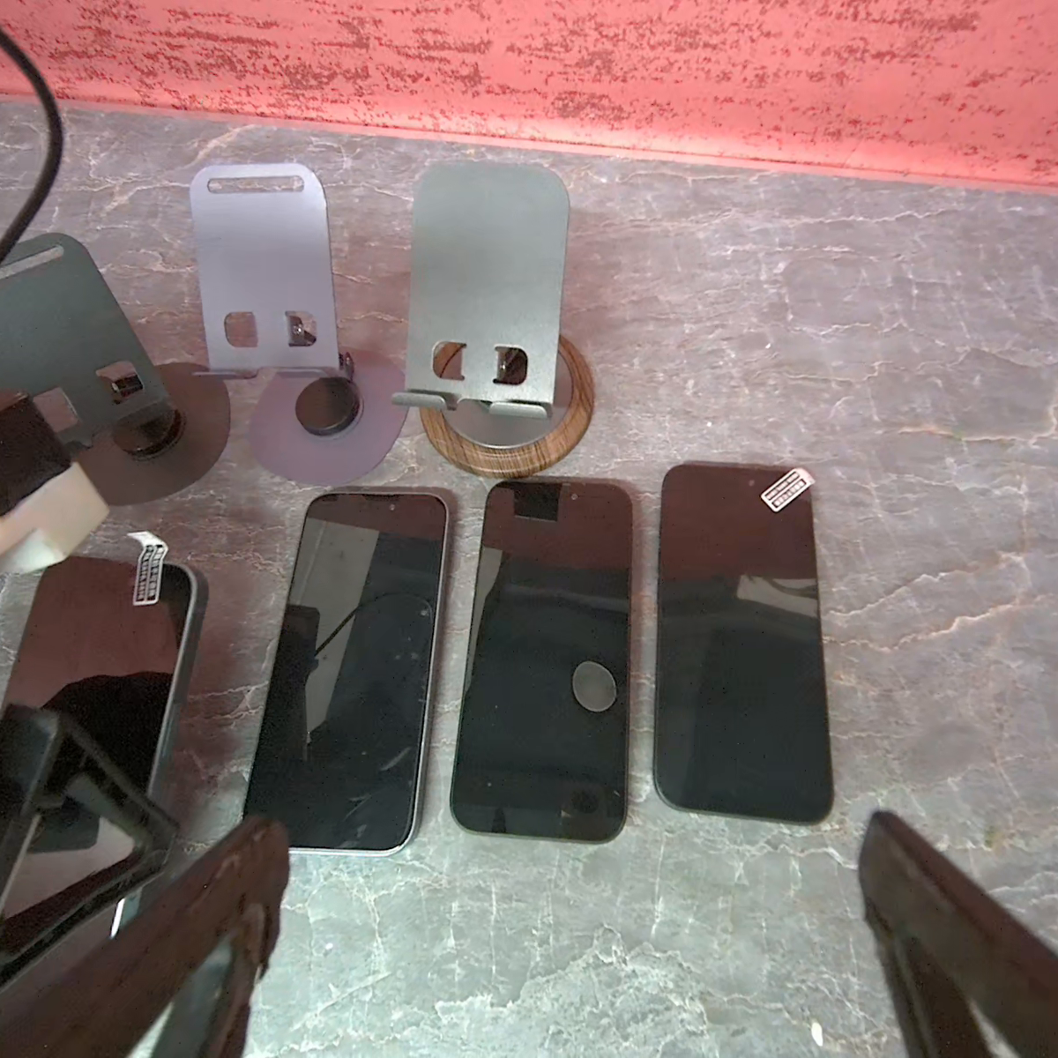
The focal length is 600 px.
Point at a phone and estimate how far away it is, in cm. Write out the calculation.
Pixel: (343, 733)
Edge pixels: (274, 660), (431, 679)
Size in pixels = √((431 − 274)² + (679 − 660)²) = 158 px
Real size ≈ 7.0 cm
Distance = focal length × real size / size in pixels = 600 × 7.0 / 158 = 26.6 cm
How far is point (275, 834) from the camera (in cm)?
9.9
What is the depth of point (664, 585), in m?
0.273
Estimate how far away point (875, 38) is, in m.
0.354
